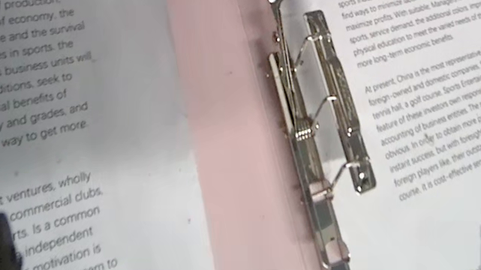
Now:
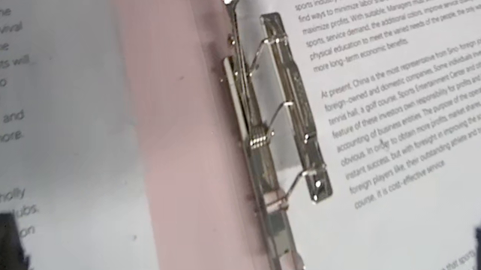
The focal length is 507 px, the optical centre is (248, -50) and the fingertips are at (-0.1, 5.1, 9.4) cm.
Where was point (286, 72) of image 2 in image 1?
[330, 68]
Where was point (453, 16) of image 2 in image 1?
out of view
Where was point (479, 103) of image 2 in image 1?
out of view
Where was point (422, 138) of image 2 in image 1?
[468, 133]
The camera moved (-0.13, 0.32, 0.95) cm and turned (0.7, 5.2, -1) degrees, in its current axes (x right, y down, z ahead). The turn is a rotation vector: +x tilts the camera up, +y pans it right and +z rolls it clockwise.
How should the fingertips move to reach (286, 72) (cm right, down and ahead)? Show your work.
Same point in image 1: (330, 68)
Lens distortion: small
Without the rotation = (330, 68) rotated by (-0.7, -5.2, 1) degrees = (281, 74)
Disparity in x = 281 - 286 = -5 px, too small to triangulate
Depth by eye ~ 20.4 cm
Right of the camera ~ 1.5 cm
Down from the camera ~ 4.6 cm
From the fingertips = (right, down, depth) - fingertips = (1.5, 4.6, 20.4) - (-0.1, 5.1, 9.4) = (1.6, -0.5, 11.0) cm
Between the fingers? no
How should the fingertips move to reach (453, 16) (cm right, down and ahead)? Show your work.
Same point in image 1: out of view, so can't triangulate
Depth by eye ~ 27.7 cm
Right of the camera ~ 11.2 cm
Down from the camera ~ 3.3 cm
From the fingertips = (right, down, depth) - fingertips = (11.2, 3.3, 27.7) - (-0.1, 5.1, 9.4) = (11.3, -1.8, 18.3) cm
Between the fingers? no
